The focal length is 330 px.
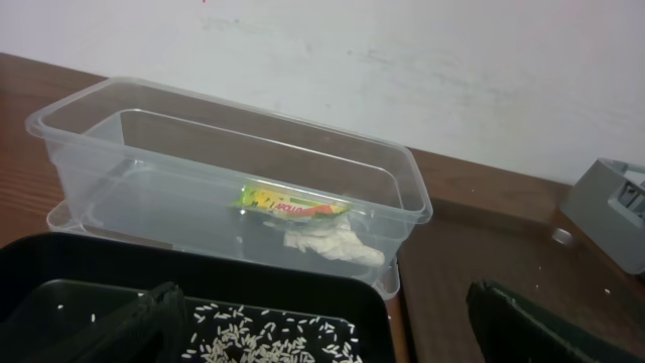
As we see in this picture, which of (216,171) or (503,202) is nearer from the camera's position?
(216,171)

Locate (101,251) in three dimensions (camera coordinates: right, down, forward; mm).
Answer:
(-165, 51, 239)

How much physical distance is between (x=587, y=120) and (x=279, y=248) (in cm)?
62.2

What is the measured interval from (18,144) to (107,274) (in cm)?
24.0

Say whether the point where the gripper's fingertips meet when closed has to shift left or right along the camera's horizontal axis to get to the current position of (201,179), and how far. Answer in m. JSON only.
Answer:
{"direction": "left", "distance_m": 0.093}

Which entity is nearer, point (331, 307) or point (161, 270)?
point (161, 270)

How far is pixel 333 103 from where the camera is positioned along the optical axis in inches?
22.85

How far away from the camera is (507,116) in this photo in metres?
0.588

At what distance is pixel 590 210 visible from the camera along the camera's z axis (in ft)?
1.660

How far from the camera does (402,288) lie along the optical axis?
322 millimetres

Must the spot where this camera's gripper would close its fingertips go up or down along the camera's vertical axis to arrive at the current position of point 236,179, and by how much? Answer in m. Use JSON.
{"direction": "up", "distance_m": 0.035}

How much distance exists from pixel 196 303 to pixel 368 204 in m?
0.156

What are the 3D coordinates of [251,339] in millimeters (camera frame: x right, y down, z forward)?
(-55, 117, 242)

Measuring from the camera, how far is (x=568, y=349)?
5.7cm

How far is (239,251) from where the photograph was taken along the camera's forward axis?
0.294m

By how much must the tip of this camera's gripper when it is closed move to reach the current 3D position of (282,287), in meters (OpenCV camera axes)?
(-0.033, 0.051, 0.166)

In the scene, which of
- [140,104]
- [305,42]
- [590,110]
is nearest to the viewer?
[140,104]

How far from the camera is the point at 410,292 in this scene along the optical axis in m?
0.318

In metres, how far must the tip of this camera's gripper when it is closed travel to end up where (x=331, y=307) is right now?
0.189

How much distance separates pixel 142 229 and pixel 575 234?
586 mm

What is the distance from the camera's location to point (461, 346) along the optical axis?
283 millimetres

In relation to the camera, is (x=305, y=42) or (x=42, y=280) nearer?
(x=42, y=280)

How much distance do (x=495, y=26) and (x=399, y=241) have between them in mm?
427

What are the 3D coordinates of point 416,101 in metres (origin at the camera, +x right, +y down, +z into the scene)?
(0.161, -0.142, 0.576)

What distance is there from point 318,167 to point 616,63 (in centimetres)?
54.7

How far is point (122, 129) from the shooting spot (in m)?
0.342

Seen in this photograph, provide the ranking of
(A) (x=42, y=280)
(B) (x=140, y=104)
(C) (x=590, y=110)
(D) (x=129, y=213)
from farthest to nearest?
(C) (x=590, y=110) → (B) (x=140, y=104) → (D) (x=129, y=213) → (A) (x=42, y=280)
